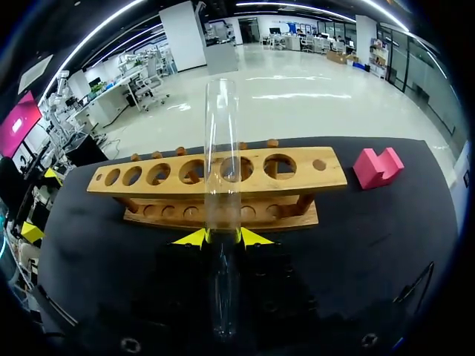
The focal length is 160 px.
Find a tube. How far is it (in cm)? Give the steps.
Location: (221, 144)
Opposite edges: (205, 210), (239, 210)
Span in pixels = 239 - 205 = 34 px
Actual span ≈ 1.9 cm
Distance = focal length · actual span / span in pixels = 160 · 1.9 / 34 = 8.9 cm
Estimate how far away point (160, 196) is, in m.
0.105
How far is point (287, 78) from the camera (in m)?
2.409
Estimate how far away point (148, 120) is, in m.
2.152
